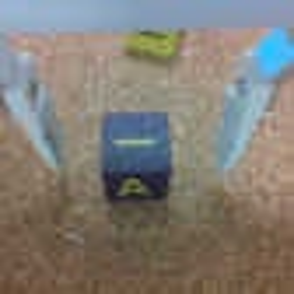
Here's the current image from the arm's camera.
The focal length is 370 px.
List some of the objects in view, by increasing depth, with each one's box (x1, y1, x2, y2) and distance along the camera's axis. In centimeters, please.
dark purple cube: [102, 112, 172, 200], 18.4 cm
yellow block: [126, 32, 178, 60], 25.1 cm

